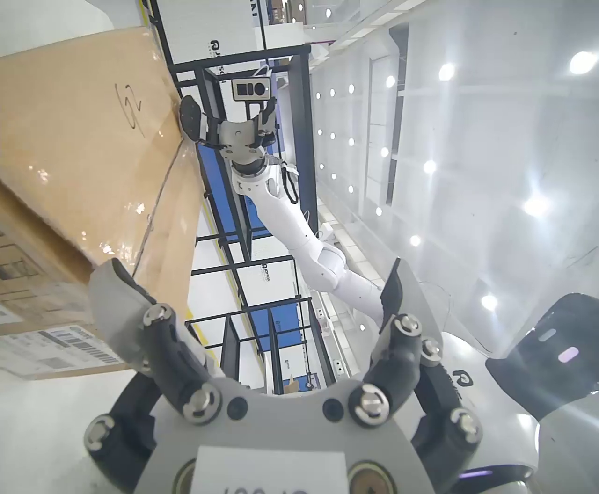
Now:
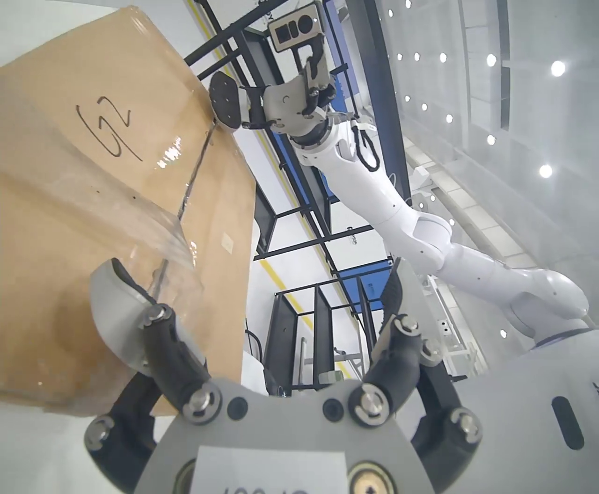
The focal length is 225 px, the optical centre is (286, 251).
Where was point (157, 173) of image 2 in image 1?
[149, 151]
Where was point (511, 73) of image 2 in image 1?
[397, 165]
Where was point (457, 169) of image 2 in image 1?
[354, 229]
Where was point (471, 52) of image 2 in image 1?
[372, 142]
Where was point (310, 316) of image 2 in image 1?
[217, 349]
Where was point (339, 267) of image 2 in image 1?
[249, 303]
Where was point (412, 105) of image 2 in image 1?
[324, 172]
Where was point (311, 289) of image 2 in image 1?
[222, 319]
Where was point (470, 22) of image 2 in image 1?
[373, 121]
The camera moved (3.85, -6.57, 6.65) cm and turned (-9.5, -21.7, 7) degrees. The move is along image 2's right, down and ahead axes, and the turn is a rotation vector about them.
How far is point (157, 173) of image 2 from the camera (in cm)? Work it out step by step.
In image 1: (149, 151)
Lens distortion: small
Without the rotation = (149, 151) rotated by (9.5, 21.7, -7) degrees = (230, 134)
Shift in x = 230 - 157 = 73 px
Pixels from centre = 230 - 286 = -56 px
Depth = (focal length · move right - pixels from centre · move ahead) / shift = (225 · 3.85 - (-56) · 6.65) / 73 = (866.25 - (-372.4)) / 73 = 1238.65 / 73 = 17.0 cm
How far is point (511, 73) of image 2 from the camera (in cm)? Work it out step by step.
In image 1: (397, 165)
Lens distortion: too large to triangulate
Depth ≈ 297.1 cm
